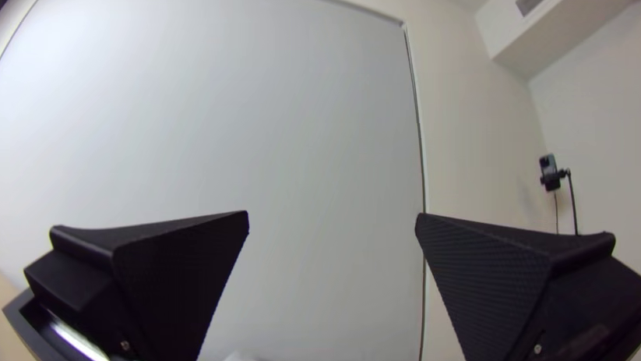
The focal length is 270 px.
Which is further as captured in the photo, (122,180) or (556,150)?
(556,150)

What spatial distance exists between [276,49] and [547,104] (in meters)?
1.500

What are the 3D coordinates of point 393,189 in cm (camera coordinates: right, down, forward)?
(20.6, 2.9, 73.8)

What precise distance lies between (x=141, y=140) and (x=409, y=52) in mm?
958

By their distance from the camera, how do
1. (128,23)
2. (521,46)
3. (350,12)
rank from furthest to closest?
(521,46)
(350,12)
(128,23)

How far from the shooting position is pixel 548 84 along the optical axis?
42.21 inches

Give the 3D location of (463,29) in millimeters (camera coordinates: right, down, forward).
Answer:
(764, -790, 1108)

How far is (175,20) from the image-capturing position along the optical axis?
2.174 ft

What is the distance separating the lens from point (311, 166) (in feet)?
2.247

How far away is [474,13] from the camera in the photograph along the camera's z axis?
1.216m

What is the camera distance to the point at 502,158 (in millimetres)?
927

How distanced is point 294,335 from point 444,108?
2.889 ft

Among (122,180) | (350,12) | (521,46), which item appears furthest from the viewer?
(521,46)

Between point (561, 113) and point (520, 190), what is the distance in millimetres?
628

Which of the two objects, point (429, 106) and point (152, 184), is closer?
point (152, 184)

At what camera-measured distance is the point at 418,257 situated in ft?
2.336

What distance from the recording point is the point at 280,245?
24.38 inches

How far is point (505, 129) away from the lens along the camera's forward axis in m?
0.982

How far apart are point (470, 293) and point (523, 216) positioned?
116.1 cm

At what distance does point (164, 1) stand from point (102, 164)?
0.600 metres

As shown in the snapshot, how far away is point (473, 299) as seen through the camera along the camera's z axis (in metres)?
0.065

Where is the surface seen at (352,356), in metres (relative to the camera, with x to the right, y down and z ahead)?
(0.077, 0.469, 0.592)

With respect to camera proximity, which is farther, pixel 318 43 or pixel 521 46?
pixel 521 46
